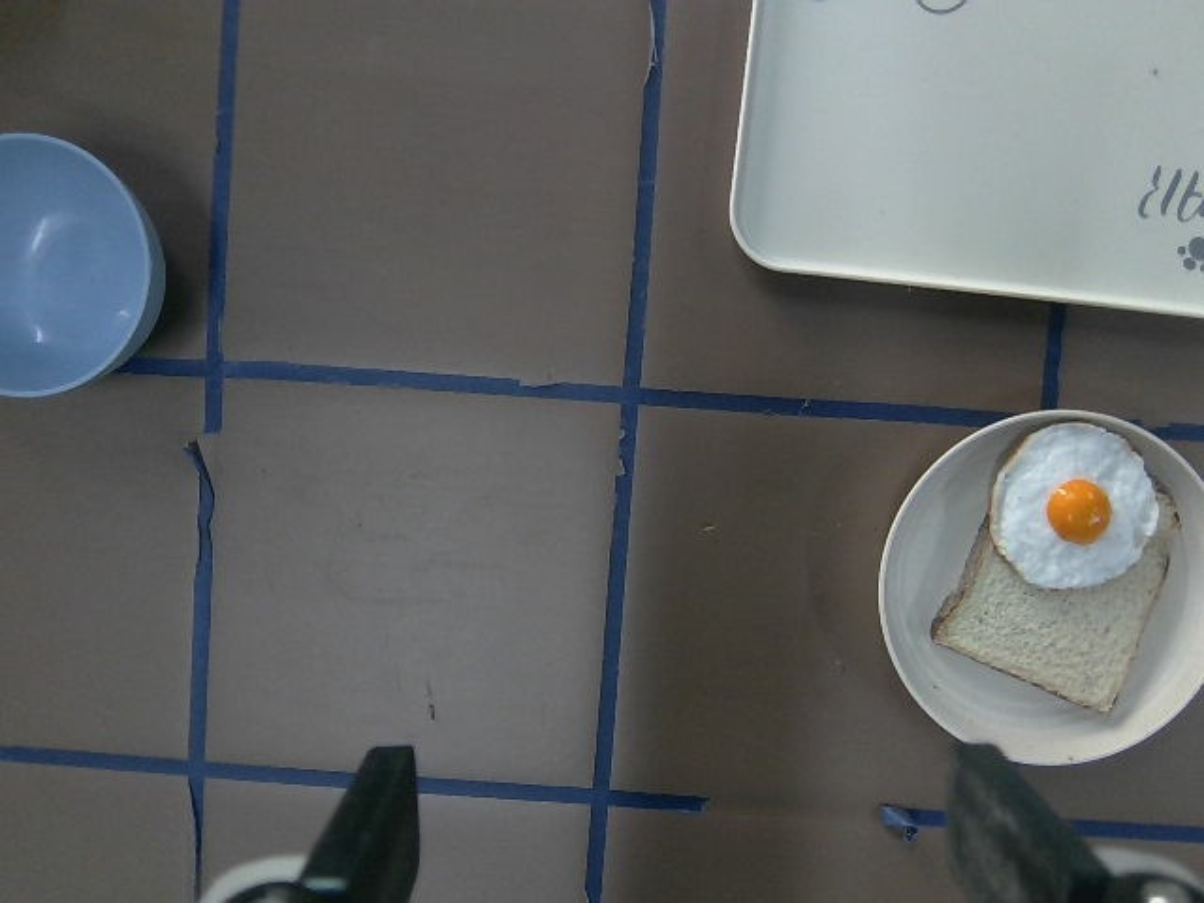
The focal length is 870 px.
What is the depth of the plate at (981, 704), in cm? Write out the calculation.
Physical size ~ 19.7 cm
Edge pixels: (1041, 412), (1041, 762)
Apparent size = 762 - 412 = 350 px
Depth = focal length * physical size / apparent size = 870 * 19.7 / 350 = 49.0 cm
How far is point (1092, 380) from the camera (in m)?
0.501
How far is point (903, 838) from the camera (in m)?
0.516
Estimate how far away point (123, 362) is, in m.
0.484
